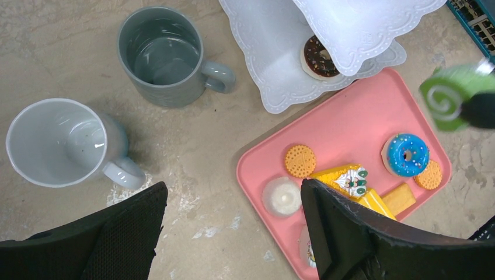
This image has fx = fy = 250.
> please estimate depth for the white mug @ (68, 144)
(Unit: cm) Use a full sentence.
The z-distance from the camera to the white mug @ (68, 144) is 31.2cm.
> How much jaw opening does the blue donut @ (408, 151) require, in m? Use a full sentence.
The blue donut @ (408, 151) measures 0.064m across.
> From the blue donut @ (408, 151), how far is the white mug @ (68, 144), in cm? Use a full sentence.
The distance separating the blue donut @ (408, 151) and the white mug @ (68, 144) is roughly 47.1cm.
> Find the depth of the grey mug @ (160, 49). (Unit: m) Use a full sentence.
The z-distance from the camera to the grey mug @ (160, 49) is 0.334m.
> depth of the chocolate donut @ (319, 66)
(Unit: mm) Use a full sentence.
In this image, the depth of the chocolate donut @ (319, 66) is roughly 349mm.
